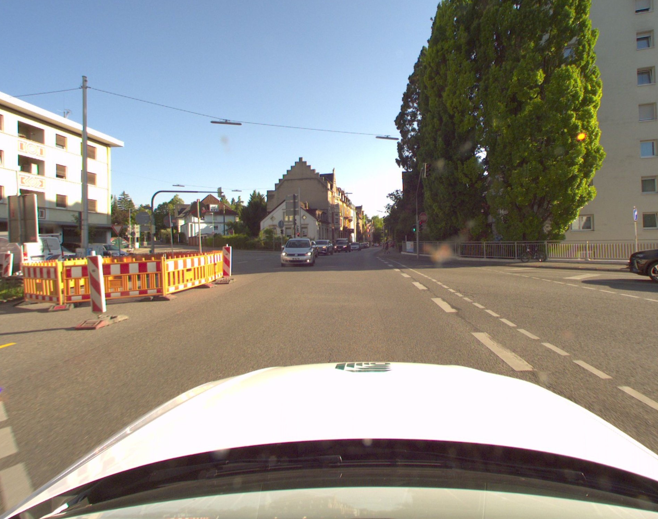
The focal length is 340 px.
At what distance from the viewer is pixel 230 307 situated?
25.4 ft

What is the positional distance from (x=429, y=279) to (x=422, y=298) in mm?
3531

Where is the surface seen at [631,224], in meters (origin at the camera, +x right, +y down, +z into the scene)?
(23.21, -2.58, 23.65)

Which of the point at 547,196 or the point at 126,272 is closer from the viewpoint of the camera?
the point at 126,272

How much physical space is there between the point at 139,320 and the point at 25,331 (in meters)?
1.74

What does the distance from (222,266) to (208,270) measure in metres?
0.70

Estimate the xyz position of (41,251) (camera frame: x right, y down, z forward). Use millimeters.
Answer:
(-12152, -378, 15524)

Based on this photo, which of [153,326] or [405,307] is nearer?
[153,326]

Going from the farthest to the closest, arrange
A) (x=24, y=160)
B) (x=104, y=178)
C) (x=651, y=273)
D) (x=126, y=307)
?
1. (x=104, y=178)
2. (x=24, y=160)
3. (x=651, y=273)
4. (x=126, y=307)

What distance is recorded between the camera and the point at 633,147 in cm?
2322

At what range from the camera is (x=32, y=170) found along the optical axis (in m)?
31.1

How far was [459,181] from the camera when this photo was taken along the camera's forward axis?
2264 centimetres

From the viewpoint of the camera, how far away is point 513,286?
938cm

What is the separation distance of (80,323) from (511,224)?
22207mm

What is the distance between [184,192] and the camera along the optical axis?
27.0 meters

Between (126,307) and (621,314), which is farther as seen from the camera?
(126,307)

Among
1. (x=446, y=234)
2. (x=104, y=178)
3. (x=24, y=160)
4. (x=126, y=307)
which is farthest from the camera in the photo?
(x=104, y=178)

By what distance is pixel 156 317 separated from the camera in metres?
7.06

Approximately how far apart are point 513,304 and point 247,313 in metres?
5.53

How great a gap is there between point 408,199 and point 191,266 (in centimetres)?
4806

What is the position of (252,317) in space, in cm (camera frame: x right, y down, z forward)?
(-144, 108, 673)

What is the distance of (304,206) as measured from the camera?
67.4 m

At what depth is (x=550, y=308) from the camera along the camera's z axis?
254 inches
